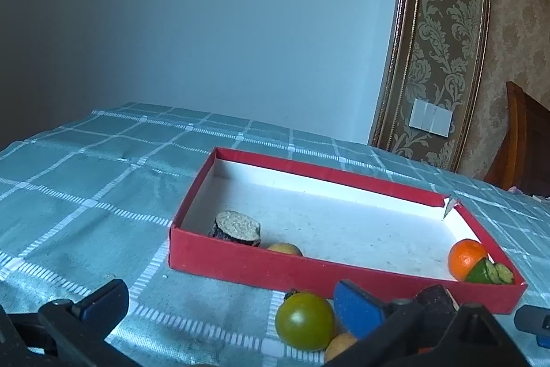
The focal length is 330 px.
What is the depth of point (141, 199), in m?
0.31
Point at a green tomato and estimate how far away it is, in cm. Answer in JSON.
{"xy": [306, 316], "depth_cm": 16.5}
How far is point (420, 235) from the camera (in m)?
0.33
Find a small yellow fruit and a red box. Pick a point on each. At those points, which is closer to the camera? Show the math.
Small yellow fruit: at (286, 249), depth ≈ 21.6 cm
Red box: at (338, 211), depth ≈ 34.4 cm
Depths: 21.6 < 34.4
Closer: small yellow fruit
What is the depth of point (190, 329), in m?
0.18
